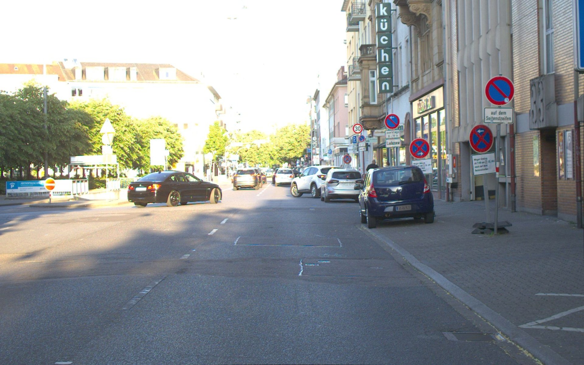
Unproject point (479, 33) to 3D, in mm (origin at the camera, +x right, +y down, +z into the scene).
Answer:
(6206, -4728, 34183)

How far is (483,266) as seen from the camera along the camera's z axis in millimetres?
15910

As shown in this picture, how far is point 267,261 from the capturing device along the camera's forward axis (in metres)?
17.1

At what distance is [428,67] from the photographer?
48.4 meters

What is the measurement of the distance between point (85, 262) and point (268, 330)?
8.12m

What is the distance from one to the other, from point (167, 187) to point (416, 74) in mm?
16020

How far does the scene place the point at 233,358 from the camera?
27.5 feet

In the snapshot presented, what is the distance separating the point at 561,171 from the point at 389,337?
16494 mm

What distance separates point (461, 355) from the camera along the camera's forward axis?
348 inches

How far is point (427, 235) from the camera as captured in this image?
22.7 m

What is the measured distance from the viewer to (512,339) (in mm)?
9711

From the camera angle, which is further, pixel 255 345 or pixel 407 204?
pixel 407 204

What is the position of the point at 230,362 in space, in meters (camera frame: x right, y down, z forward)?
(-0.47, 1.44, 8.24)

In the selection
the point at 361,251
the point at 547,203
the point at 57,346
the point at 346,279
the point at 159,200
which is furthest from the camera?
the point at 159,200

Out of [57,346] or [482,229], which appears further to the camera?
[482,229]

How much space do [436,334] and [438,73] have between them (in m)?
34.9

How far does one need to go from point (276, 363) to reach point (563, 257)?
29.9 ft

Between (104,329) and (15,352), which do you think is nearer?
(15,352)

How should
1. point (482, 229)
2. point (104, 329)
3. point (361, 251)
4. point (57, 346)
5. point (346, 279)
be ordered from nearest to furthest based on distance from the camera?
point (57, 346) → point (104, 329) → point (346, 279) → point (361, 251) → point (482, 229)

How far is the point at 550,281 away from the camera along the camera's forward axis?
13433mm

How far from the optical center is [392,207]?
84.8 feet

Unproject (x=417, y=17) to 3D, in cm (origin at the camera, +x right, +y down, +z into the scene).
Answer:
(558, -702, 4564)

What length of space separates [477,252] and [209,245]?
17.6ft
